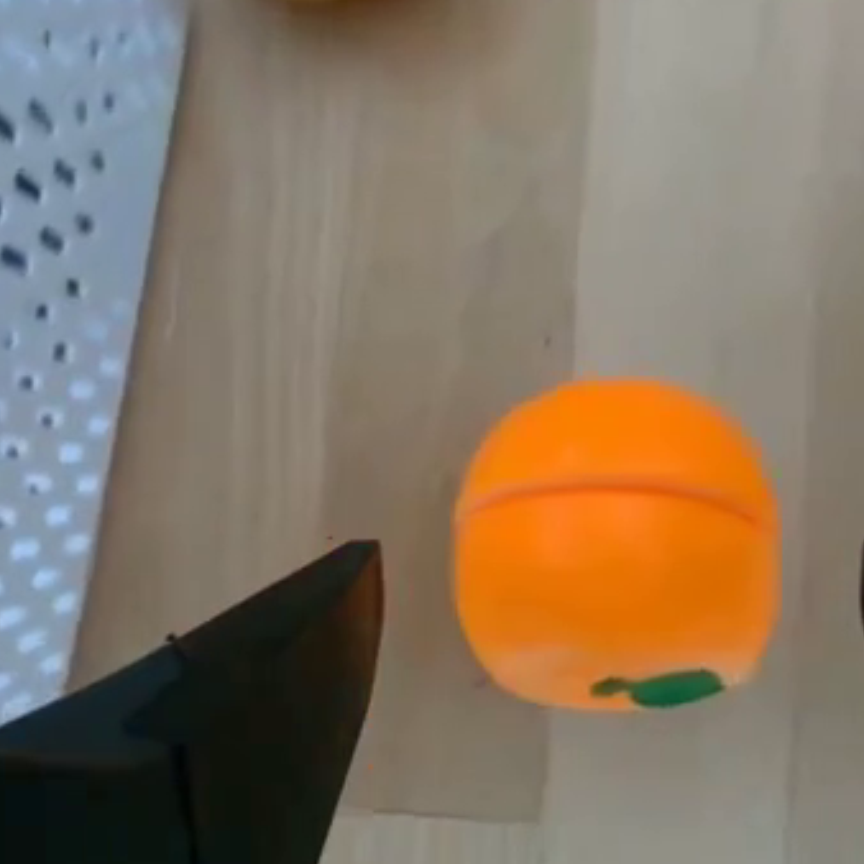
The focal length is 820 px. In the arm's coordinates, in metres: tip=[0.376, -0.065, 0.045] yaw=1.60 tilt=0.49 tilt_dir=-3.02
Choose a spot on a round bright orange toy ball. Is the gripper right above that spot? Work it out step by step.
Round bright orange toy ball: pixel (617, 543)
Going straight down, the gripper lands at: (618, 566)
Gap right in the picture ≈ 0.000 m
Gap up in the picture ≈ 0.003 m
Picture right, in the arm's axes = (cos(yaw), sin(yaw)) = (cos(1.60), sin(1.60)) = (-0.029, 1.000)
Picture up, in the arm's axes = (-sin(yaw), cos(yaw)) = (-1.000, -0.029)
Move = gap right × picture right + gap up × picture up = 0.000 × (-0.029, 1.000) + 0.003 × (-1.000, -0.029) = (-0.003, 0.000) m
Goal = tip + move = (0.376, -0.065) + (-0.003, 0.000) = (0.373, -0.065) m
Length of the move = √((-0.003)² + 0.000²) = 0.003 m
Lined up (within 0.02 m)? 0.003 < 0.02, so yes
